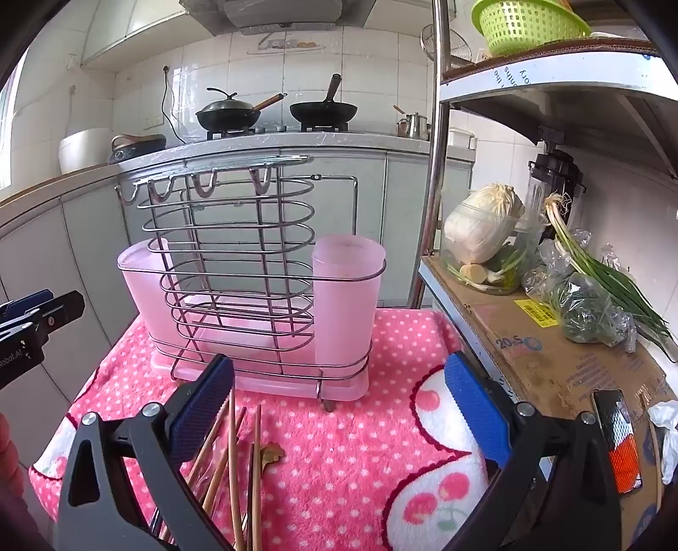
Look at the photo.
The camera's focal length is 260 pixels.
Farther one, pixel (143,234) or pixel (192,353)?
Pixel (143,234) sits farther back.

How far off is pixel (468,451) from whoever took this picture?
It's about 19.1 cm away.

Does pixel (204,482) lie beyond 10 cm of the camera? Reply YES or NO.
YES

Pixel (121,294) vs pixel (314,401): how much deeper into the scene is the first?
Pixel (121,294) sits 61.2 cm further back.

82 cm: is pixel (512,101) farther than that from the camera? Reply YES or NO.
NO

